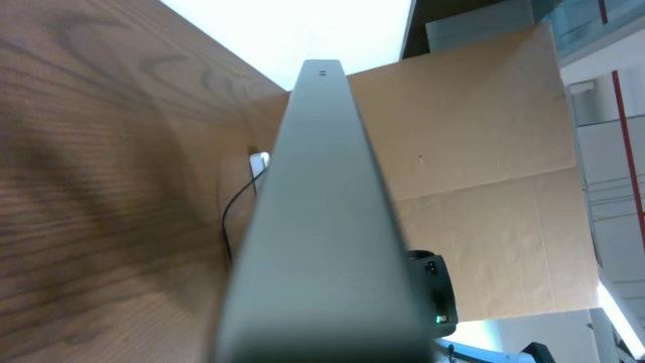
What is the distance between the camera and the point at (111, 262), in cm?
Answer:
27.7 centimetres
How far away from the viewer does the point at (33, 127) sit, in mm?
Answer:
235 millimetres
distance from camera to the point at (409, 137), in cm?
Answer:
98.3 centimetres
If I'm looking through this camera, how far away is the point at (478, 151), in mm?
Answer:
948 millimetres
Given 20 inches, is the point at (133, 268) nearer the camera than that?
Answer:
Yes
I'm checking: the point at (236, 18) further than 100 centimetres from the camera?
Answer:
No
